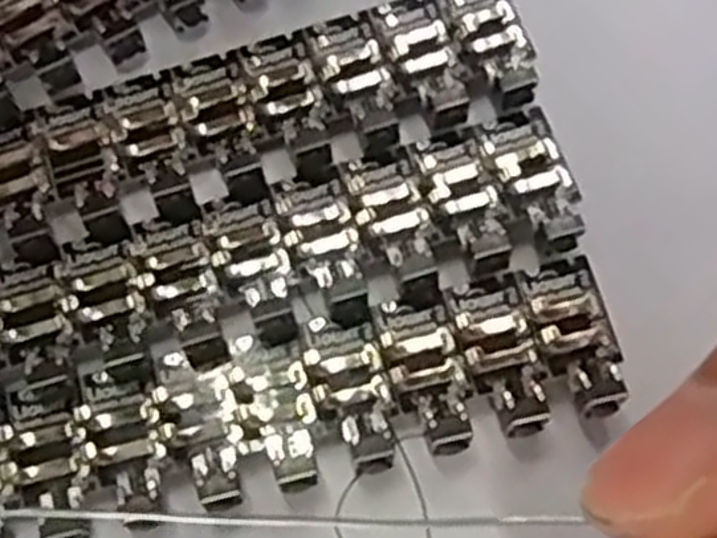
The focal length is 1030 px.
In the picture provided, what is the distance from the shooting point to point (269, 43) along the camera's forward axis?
16.5 centimetres

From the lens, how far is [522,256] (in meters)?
0.157

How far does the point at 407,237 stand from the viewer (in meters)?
0.155

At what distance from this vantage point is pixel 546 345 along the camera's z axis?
5.95 inches

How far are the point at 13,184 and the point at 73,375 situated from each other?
1.22 inches

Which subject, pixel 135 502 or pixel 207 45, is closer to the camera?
pixel 135 502

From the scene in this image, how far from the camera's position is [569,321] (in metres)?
0.153

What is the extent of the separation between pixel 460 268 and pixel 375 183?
0.019m

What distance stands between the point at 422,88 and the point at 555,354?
4.6 cm

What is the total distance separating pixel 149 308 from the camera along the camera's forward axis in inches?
6.04

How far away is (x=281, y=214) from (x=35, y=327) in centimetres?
4.1

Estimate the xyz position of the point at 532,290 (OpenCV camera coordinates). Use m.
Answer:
(0.026, 0.003, 0.155)

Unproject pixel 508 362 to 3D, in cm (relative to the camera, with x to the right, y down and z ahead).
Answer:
(2.2, 1.4, 15.0)

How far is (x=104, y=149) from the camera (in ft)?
0.521

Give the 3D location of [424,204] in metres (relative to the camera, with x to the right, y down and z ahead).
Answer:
(0.010, -0.010, 0.157)

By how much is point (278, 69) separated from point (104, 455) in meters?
0.066

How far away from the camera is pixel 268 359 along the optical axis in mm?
152

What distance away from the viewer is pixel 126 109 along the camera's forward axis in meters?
0.161

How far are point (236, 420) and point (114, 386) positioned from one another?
0.019m
